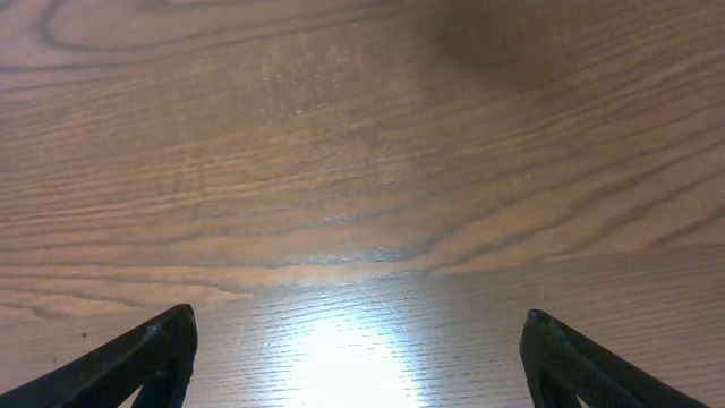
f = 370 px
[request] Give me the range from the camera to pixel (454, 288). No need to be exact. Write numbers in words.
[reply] ten inches
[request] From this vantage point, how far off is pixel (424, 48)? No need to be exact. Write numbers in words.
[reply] ten inches
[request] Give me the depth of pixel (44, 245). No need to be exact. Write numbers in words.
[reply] thirteen inches
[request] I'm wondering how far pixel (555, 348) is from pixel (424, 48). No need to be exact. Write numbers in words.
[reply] nine inches
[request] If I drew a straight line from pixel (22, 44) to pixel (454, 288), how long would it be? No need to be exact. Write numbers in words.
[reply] sixteen inches
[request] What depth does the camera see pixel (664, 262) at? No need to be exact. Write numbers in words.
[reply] nine inches
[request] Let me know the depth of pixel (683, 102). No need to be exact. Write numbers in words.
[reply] nine inches
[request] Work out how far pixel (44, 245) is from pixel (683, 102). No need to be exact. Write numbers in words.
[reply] twenty inches
